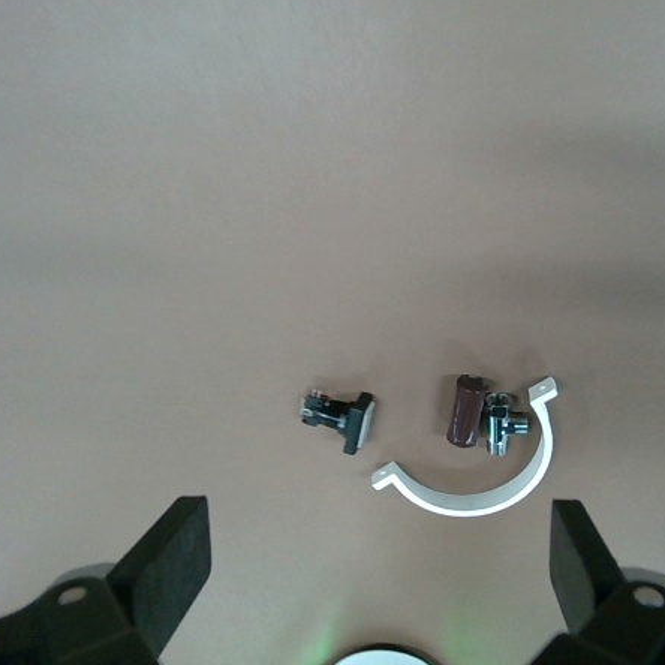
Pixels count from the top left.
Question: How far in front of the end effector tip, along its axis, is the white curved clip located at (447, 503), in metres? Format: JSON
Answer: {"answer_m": 0.395}

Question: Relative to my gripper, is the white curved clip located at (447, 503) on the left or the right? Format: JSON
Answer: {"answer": "right"}

